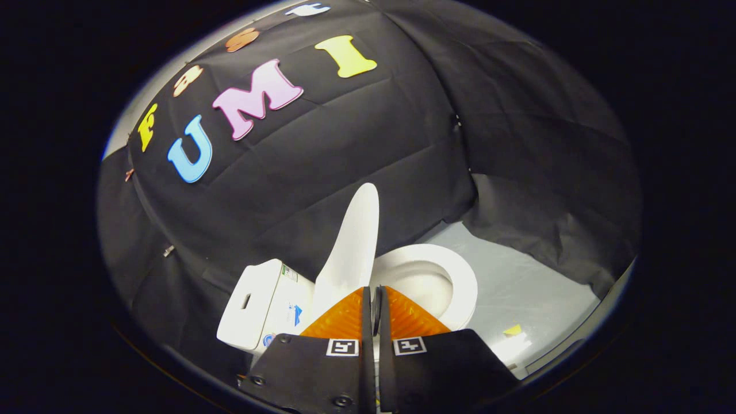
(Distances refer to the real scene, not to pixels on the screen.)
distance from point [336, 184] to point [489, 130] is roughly 0.69 meters
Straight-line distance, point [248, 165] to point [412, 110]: 0.71 meters.
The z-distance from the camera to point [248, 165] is 0.62 meters.
